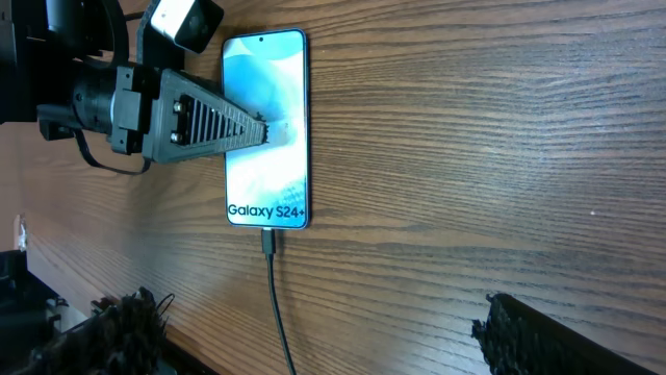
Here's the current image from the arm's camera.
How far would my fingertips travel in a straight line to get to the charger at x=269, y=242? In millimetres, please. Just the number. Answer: 205
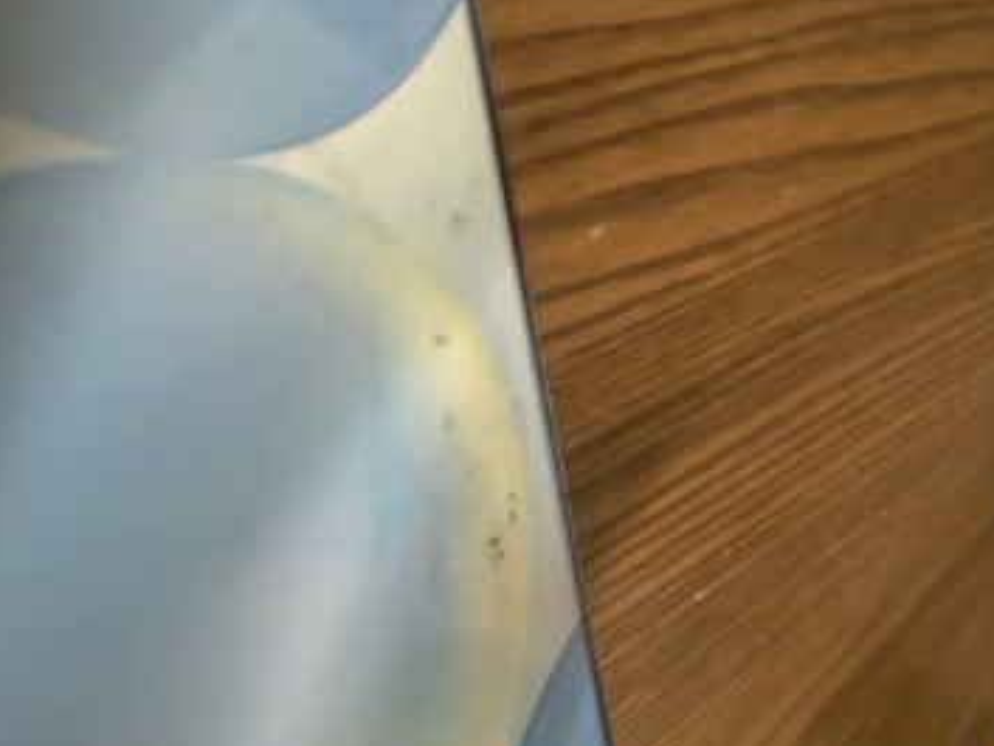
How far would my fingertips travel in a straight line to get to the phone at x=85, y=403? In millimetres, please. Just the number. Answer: 56
